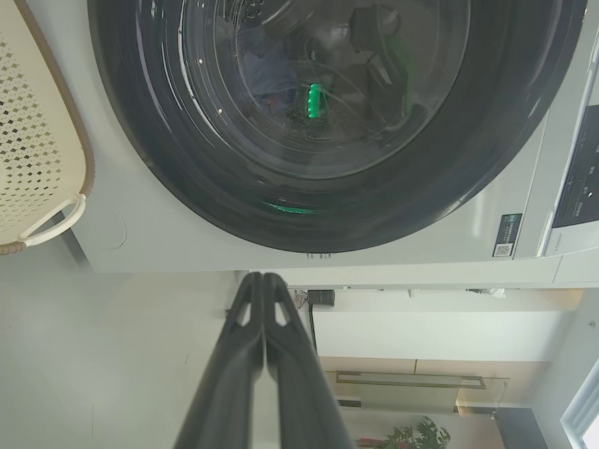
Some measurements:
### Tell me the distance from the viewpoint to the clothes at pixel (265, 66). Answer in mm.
493

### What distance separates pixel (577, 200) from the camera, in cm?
46.6

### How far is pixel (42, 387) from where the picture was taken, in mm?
472

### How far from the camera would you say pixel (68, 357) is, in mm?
533

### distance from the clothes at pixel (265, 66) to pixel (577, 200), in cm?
44.9

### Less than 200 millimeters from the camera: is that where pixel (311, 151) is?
no

